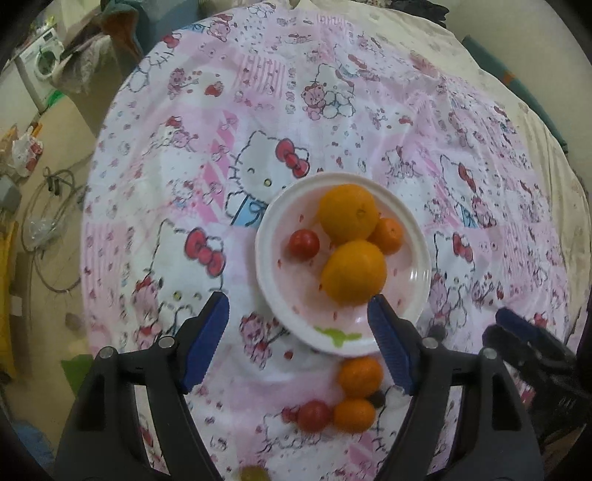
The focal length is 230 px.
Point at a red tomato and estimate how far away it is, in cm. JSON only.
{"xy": [303, 244], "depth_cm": 21.7}
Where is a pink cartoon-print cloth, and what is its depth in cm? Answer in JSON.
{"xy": [245, 102], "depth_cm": 28.0}
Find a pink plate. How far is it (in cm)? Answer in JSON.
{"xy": [328, 326], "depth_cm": 20.8}
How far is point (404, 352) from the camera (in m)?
0.07
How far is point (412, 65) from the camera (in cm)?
44.9
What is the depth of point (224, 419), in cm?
15.2
